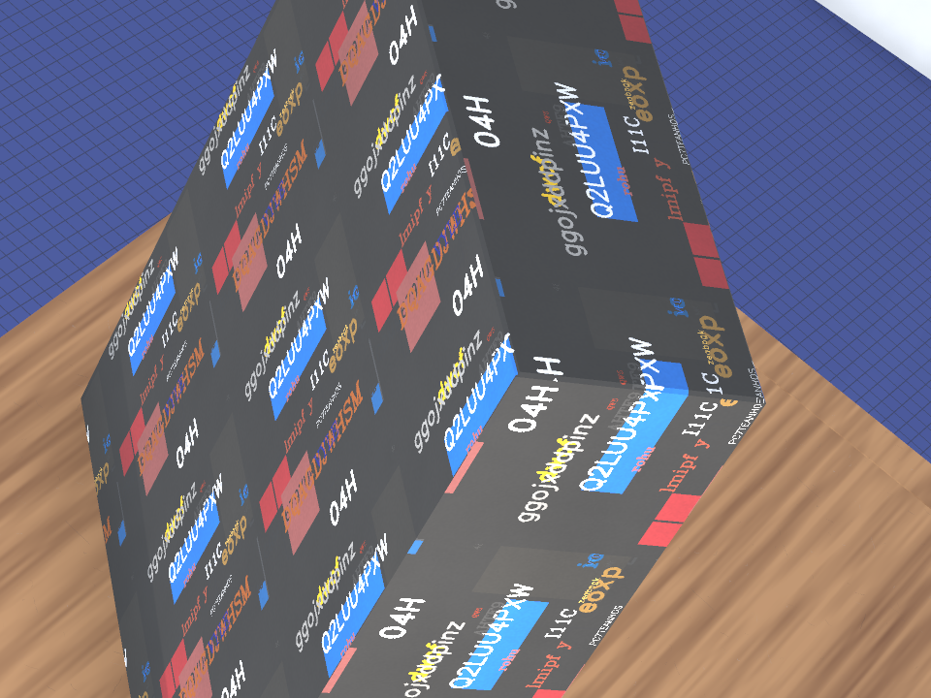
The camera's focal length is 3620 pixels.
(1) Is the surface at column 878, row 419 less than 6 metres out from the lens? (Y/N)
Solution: Y
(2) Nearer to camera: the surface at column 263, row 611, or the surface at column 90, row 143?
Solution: surface at column 263, row 611
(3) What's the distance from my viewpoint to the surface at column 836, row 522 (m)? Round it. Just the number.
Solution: 1.08
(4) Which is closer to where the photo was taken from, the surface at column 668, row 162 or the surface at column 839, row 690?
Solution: surface at column 668, row 162
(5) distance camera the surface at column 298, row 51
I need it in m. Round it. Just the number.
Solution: 0.87
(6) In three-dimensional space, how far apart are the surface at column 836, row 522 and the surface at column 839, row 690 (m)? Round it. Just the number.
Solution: 0.06
